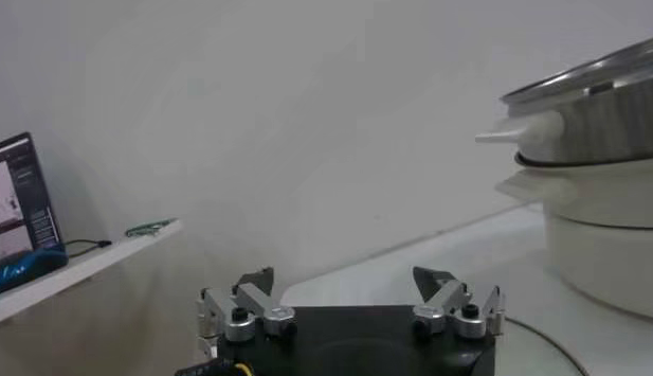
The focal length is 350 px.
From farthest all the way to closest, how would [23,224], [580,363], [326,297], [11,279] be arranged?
[23,224] > [326,297] > [11,279] > [580,363]

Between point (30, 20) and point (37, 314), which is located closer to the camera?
point (30, 20)

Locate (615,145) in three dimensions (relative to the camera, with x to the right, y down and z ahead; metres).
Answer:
(0.219, -0.032, 0.261)

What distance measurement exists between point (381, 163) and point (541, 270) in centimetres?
32.6

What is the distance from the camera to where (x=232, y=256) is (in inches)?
28.00

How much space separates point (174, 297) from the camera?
0.729 meters

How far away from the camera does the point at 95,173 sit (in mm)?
701

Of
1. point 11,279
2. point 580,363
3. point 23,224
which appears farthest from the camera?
point 23,224

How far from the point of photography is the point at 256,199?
0.692m

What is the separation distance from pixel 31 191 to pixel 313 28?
0.605 metres

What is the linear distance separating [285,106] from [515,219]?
468 mm

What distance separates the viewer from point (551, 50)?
2.027 ft

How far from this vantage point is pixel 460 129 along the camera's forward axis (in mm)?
650

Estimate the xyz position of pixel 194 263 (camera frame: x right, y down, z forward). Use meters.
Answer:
(-0.275, 0.156, 0.717)

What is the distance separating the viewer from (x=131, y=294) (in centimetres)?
73.3

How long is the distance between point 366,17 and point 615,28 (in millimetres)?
434

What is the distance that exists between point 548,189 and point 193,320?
0.701m

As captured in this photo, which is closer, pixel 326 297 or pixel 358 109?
pixel 326 297

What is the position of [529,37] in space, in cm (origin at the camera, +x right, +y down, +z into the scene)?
(36.2, -26.7, 61.7)

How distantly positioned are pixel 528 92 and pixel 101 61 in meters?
0.732

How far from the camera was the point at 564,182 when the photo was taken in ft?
0.997

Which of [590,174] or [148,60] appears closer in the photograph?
[590,174]

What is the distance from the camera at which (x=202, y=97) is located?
0.669m
